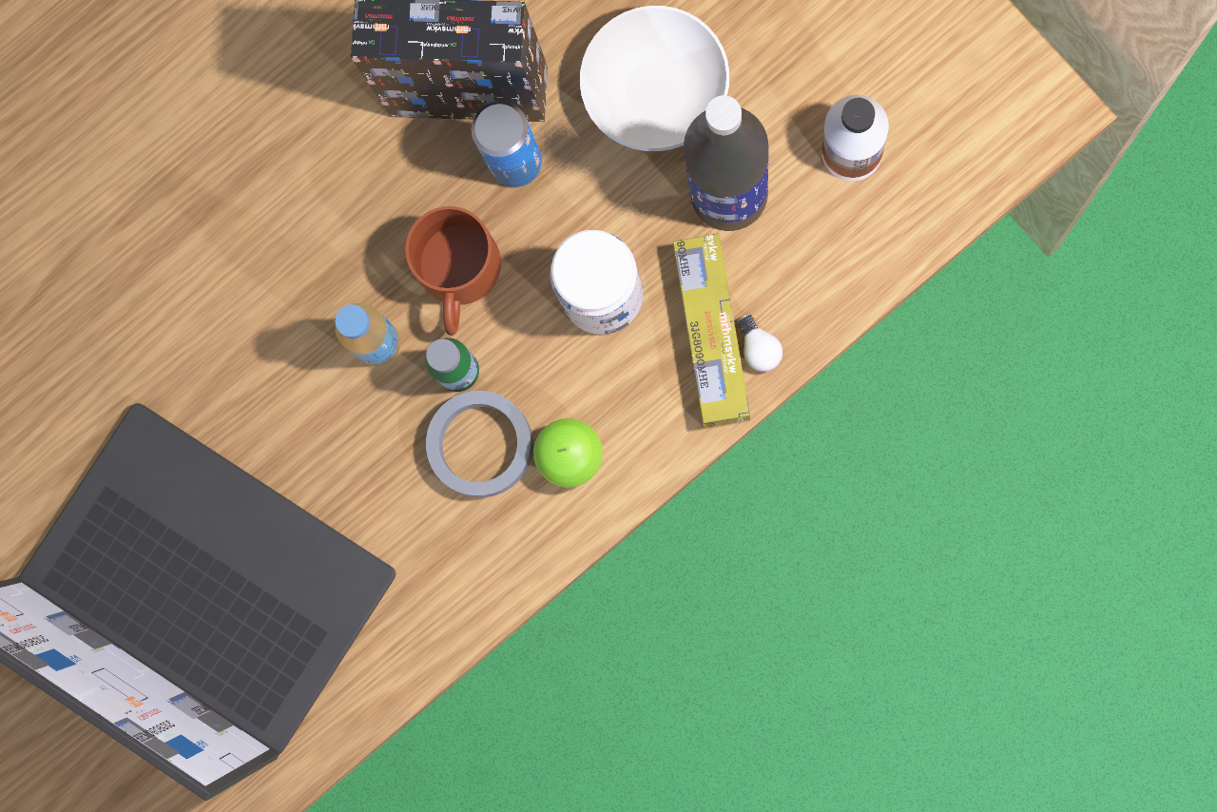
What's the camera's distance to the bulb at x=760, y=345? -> approx. 2.02 m
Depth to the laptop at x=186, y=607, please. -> approx. 2.05 m
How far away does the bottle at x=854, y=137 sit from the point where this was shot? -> approx. 1.95 m
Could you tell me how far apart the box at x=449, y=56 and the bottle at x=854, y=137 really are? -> approx. 0.38 m
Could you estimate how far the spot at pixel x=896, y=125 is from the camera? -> approx. 2.08 m
